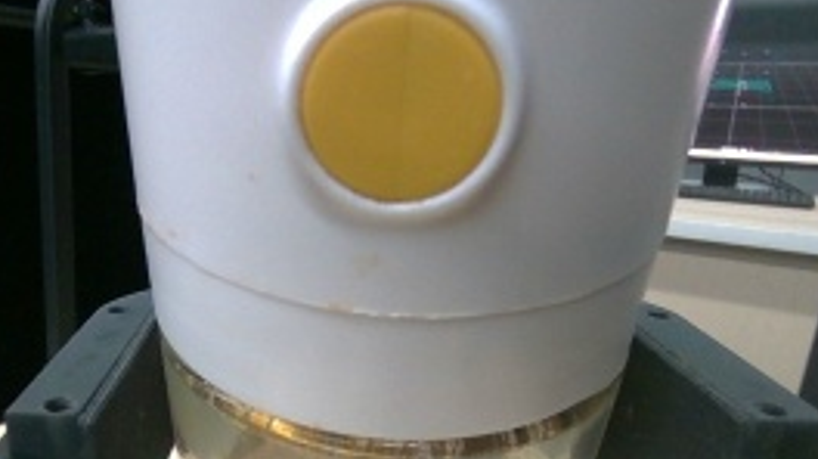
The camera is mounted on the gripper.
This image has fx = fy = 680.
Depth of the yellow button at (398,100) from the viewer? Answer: Around 5 centimeters.
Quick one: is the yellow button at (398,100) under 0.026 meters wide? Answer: Yes
